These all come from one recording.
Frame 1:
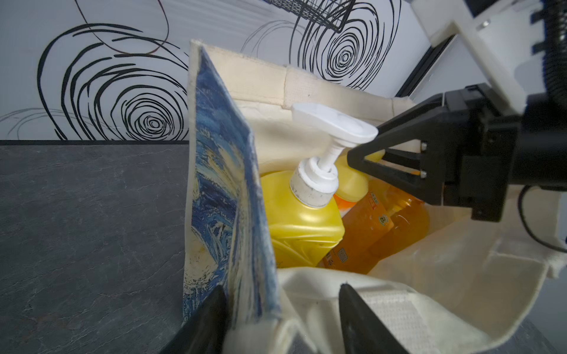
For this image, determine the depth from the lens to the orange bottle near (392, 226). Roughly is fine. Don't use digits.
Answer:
Twenty-five centimetres.
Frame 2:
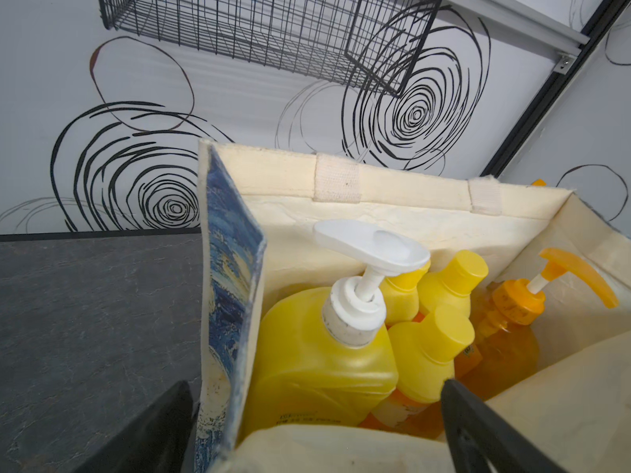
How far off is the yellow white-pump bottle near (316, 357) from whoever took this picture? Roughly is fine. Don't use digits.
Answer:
Sixteen centimetres.
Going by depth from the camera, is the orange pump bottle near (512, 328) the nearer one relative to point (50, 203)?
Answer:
Yes.
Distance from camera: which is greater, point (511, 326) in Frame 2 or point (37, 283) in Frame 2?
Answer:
Point (37, 283) in Frame 2.
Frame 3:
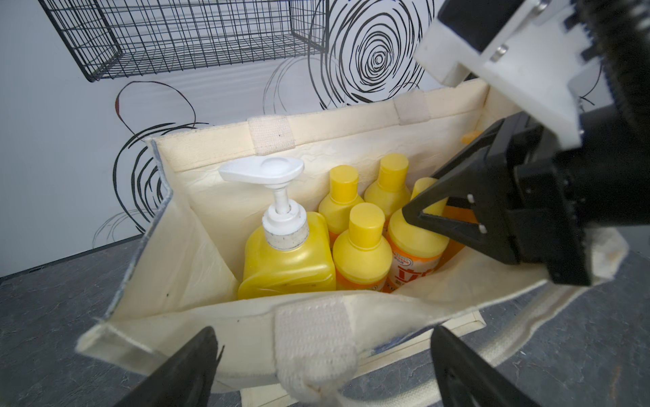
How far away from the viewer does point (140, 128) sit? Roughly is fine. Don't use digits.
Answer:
Forty-three centimetres.
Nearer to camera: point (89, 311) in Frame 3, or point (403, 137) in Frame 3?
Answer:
Point (403, 137) in Frame 3.
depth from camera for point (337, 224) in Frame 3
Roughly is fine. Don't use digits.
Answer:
Twenty-three centimetres.
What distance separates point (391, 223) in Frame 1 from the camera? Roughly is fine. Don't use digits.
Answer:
Twenty-six centimetres.
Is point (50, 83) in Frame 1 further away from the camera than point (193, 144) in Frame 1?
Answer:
Yes.
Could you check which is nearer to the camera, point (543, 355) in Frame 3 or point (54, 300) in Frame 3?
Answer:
Point (543, 355) in Frame 3.
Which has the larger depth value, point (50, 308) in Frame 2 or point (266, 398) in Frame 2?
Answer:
Point (50, 308) in Frame 2.
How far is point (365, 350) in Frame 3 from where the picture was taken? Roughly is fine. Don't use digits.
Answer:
Eleven centimetres.
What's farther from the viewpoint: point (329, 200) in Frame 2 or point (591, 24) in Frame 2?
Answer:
Point (591, 24) in Frame 2.
